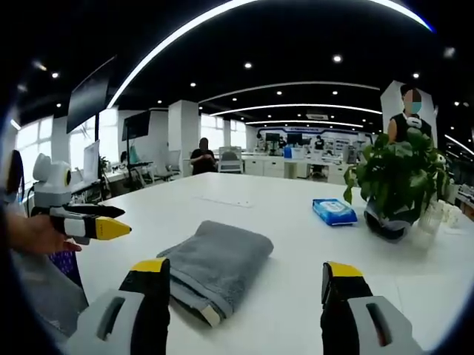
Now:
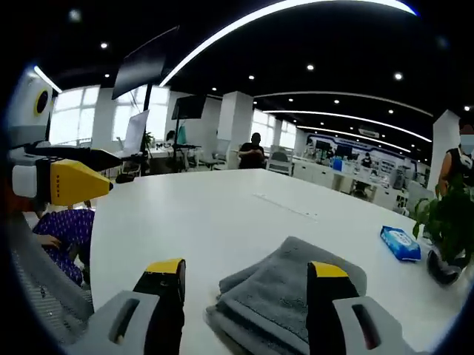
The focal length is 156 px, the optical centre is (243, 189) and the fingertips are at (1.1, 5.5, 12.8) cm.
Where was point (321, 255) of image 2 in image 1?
[228, 230]
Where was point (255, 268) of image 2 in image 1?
[179, 245]
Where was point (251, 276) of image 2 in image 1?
[174, 249]
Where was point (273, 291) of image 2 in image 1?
[189, 256]
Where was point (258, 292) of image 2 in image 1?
[178, 258]
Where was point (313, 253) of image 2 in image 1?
[222, 229]
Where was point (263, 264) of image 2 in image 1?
[185, 241]
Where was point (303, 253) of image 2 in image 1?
[214, 230]
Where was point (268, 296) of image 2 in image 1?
[184, 259]
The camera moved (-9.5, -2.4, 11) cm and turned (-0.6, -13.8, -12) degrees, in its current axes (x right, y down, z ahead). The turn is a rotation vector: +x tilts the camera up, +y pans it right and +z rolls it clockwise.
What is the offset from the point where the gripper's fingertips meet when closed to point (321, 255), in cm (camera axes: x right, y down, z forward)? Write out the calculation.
Same point in image 1: (228, 230)
Lens distortion: too large to triangulate
Depth by eye ~ 20.7 cm
Right of the camera ~ 12.2 cm
Down from the camera ~ 10.4 cm
From the fingertips = (right, down, depth) - fingertips = (12.2, 10.4, 20.7) - (1.1, 5.5, 12.8) = (11.1, 4.9, 7.9) cm
Between the fingers? no
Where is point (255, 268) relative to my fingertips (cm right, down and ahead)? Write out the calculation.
Same point in image 1: (179, 245)
Lens distortion: too large to triangulate
Depth by eye ~ 20.3 cm
Right of the camera ~ 1.6 cm
Down from the camera ~ 11.4 cm
From the fingertips = (right, down, depth) - fingertips = (1.6, 11.4, 20.3) - (1.1, 5.5, 12.8) = (0.5, 5.9, 7.5) cm
Between the fingers? no
